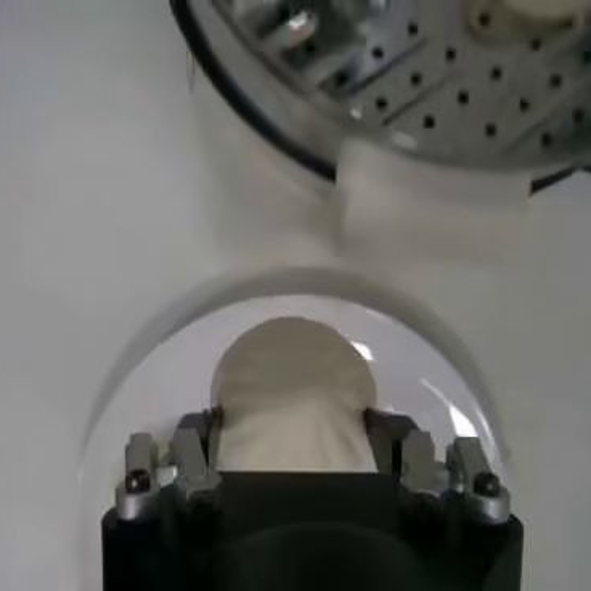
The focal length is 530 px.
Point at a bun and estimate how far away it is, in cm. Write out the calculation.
Location: (289, 394)
Endpoints: (214, 392), (376, 395)
Apparent span = √((376 − 214)² + (395 − 392)²) = 162 px
Actual span ≈ 7.2 cm
Distance from the camera = focal length × actual span / apparent span = 530 × 7.2 / 162 = 23.6 cm
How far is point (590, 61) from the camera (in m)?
0.29
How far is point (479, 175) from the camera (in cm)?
21.9
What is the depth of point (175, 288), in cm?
40.8
